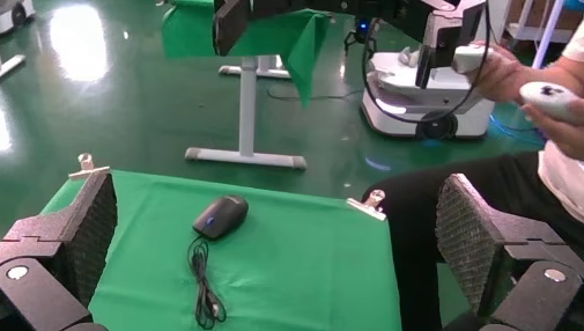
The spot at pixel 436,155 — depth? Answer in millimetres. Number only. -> 2588
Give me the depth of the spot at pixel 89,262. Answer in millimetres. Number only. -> 129
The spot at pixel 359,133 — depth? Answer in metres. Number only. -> 2.682
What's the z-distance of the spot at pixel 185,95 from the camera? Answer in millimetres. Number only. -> 2868
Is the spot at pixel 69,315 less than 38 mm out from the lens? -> No
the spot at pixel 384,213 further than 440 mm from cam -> Yes
